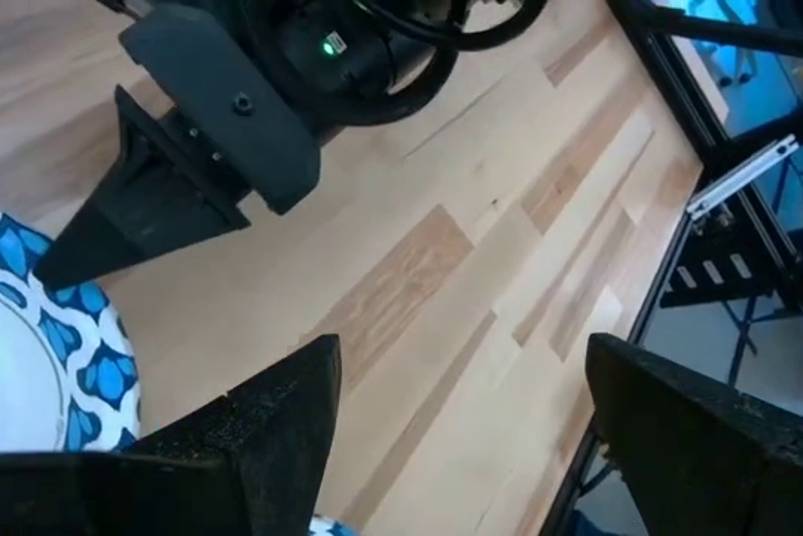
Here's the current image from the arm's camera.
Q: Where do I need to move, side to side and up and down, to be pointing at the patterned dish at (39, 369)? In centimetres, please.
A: Left 17.9cm; down 5.6cm
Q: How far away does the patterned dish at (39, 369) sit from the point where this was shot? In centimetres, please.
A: Approximately 20.9cm
